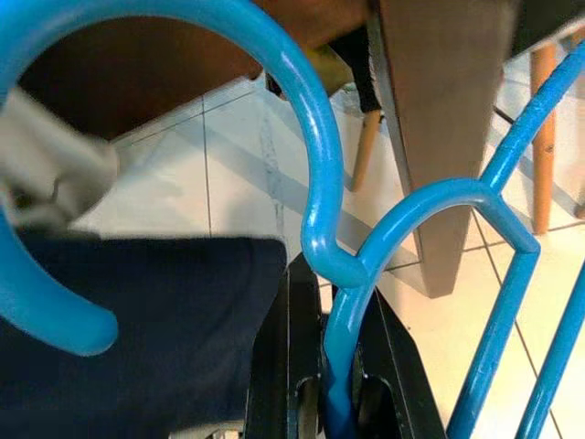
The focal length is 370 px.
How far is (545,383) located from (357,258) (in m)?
0.09

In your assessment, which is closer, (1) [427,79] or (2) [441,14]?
(2) [441,14]

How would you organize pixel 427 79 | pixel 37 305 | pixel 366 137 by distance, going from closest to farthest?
1. pixel 37 305
2. pixel 427 79
3. pixel 366 137

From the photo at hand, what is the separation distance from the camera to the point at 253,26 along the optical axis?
59 mm

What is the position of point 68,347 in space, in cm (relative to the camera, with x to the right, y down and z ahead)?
(-3.9, 2.3, 6.4)

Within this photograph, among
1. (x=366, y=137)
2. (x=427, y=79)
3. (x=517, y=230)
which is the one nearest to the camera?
(x=517, y=230)

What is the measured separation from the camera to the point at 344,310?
7.0 cm

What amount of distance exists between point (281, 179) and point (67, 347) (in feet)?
3.16

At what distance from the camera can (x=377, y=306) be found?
80 millimetres

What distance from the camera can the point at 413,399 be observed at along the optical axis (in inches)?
2.49

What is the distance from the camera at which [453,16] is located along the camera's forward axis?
130 mm

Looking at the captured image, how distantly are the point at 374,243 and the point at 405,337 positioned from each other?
20 millimetres

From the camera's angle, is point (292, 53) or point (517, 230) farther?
point (517, 230)

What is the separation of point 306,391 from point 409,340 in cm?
2.3

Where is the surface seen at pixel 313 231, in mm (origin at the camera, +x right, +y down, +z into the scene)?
(4, 3, 63)

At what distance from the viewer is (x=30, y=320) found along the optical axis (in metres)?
0.06

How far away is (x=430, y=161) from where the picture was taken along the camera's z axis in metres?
0.22

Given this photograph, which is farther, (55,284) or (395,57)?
(395,57)

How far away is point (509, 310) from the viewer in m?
0.11

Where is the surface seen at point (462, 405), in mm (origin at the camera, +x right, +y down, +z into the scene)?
(50, 56, 108)

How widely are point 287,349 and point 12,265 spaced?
0.05 metres

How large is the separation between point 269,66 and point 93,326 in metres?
0.05

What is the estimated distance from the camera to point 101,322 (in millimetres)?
66
